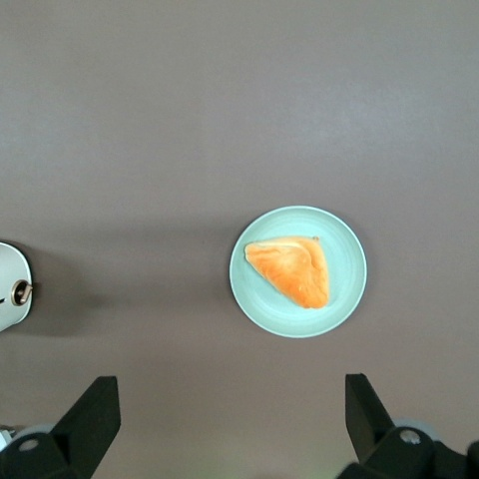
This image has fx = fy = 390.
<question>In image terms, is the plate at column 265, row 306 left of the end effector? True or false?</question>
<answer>false</answer>
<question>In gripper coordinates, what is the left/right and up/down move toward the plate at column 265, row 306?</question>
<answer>right 1.7 centimetres, down 10.3 centimetres</answer>
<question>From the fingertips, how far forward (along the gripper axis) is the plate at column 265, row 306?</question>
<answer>about 42.3 centimetres</answer>
